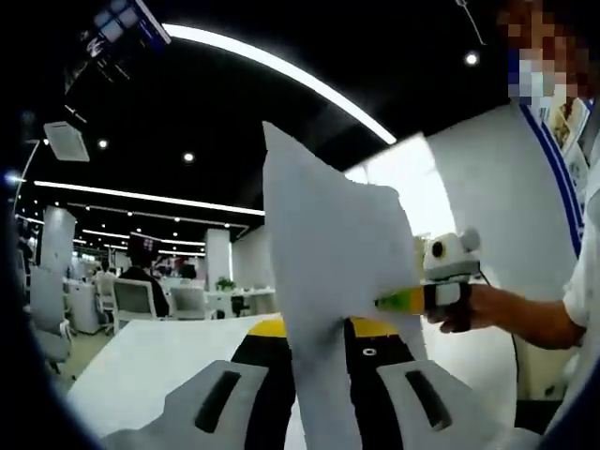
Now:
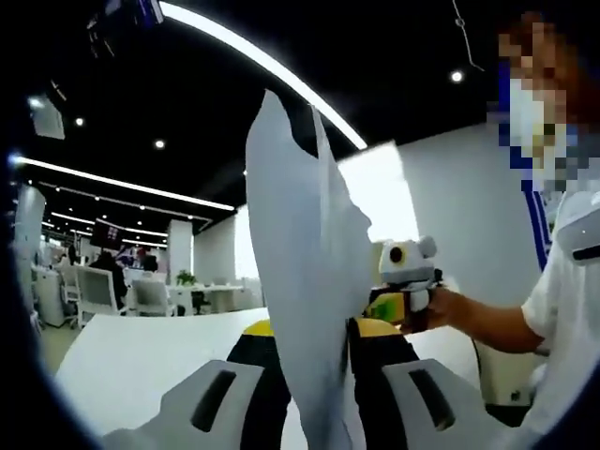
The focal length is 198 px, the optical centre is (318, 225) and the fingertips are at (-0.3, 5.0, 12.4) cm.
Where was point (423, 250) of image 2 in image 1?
[465, 244]
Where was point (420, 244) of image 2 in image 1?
[462, 237]
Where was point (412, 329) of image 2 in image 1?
[453, 327]
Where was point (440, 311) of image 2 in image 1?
[477, 306]
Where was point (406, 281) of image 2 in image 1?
[448, 276]
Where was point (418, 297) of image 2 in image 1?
[445, 291]
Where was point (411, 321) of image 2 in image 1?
[453, 317]
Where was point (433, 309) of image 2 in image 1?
[471, 305]
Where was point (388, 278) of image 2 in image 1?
[431, 274]
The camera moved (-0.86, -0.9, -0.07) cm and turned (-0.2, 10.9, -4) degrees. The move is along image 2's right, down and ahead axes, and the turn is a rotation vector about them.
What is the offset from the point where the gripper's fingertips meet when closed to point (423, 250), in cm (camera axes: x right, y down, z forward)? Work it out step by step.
Same point in image 1: (465, 244)
Lens distortion: too large to triangulate
Depth: about 26.1 cm
Right of the camera: about 15.4 cm
Down from the camera: about 3.7 cm
Offset = (right, down, depth) - fingertips = (15.4, 3.7, 26.1) - (-0.3, 5.0, 12.4) = (15.7, -1.3, 13.7) cm
Between the fingers? no
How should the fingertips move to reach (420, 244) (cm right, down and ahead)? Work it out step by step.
Same point in image 1: (462, 237)
Lens distortion: too large to triangulate
Depth: about 26.4 cm
Right of the camera: about 15.1 cm
Down from the camera: about 2.8 cm
Offset = (right, down, depth) - fingertips = (15.1, 2.8, 26.4) - (-0.3, 5.0, 12.4) = (15.4, -2.2, 14.0) cm
Between the fingers? no
